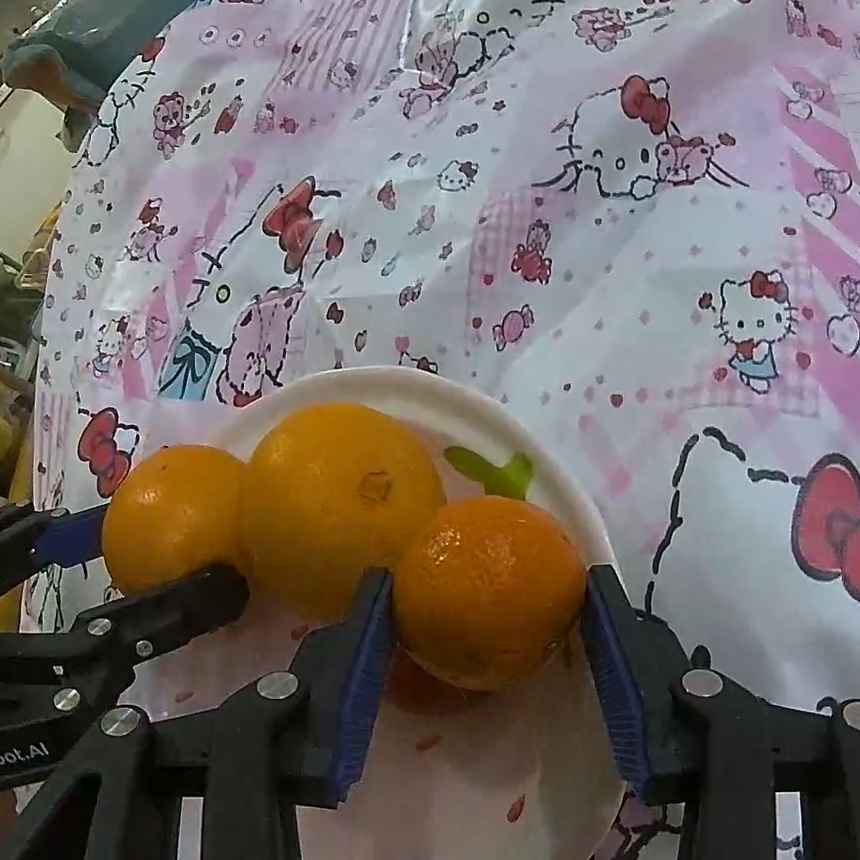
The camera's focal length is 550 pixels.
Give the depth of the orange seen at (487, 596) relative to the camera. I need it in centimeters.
Its depth is about 10.0 centimeters.

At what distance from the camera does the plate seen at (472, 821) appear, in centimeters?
Close to 12.9 centimeters.

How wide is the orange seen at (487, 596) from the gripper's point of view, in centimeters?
It's about 3.6 centimeters across.

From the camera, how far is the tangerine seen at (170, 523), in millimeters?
150 millimeters or so.

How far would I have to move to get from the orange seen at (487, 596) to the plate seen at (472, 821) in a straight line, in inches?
Roughly 3.3 inches.

